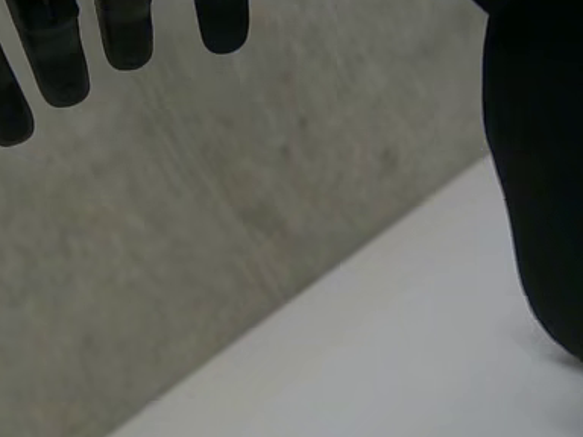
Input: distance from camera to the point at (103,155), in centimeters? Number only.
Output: 63.0
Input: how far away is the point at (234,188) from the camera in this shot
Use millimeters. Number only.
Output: 685
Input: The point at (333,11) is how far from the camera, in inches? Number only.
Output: 28.7
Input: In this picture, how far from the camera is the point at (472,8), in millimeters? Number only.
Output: 808
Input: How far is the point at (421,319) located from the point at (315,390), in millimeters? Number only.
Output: 103
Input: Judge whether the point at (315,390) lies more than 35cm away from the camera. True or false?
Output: True
